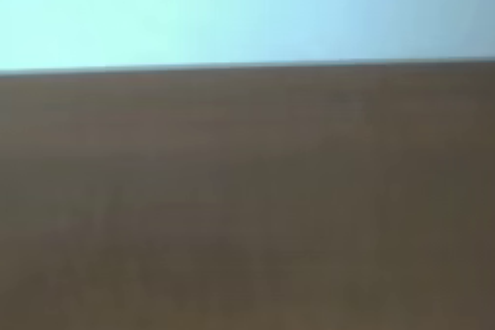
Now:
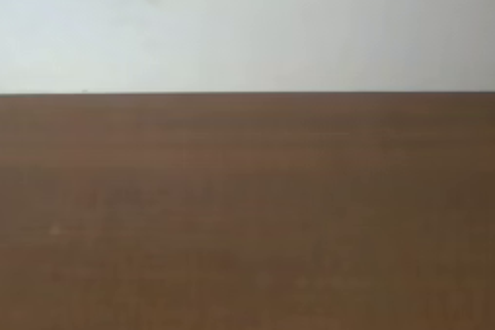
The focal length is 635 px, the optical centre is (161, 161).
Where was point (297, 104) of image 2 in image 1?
[292, 78]
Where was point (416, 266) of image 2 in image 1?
[400, 252]
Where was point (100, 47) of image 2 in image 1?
[98, 26]
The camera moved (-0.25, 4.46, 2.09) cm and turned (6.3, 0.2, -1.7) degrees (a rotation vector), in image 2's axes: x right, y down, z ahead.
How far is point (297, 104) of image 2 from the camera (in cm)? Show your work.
Match in image 1: (292, 78)
Lens distortion: small
Corrected for the turn = (292, 78) rotated by (-6.3, -0.2, 1.7) degrees = (290, 152)
Disparity in y = 152 - 104 = 48 px
Pixels from centre = 152 - 161 = -9 px
Depth = (focal length * move down - pixels from centre * move ahead) / disparity = (635 * 4.46 - (-9) * 2.09) / 48 = (2832.1 - (-18.81)) / 48 = 2850.91 / 48 = 59.4 cm
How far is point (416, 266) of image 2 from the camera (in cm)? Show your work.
Match in image 1: (400, 252)
Lens distortion: small
Corrected for the turn = (400, 252) rotated by (-6.3, -0.2, 1.7) degrees = (399, 332)
Disparity in y = 332 - 266 = 66 px
Pixels from centre = 332 - 161 = 171 px
Depth = (focal length * move down - pixels from centre * move ahead) / disparity = (635 * 4.46 - 171 * 2.09) / 66 = (2832.1 - 357.39) / 66 = 2474.71 / 66 = 37.5 cm
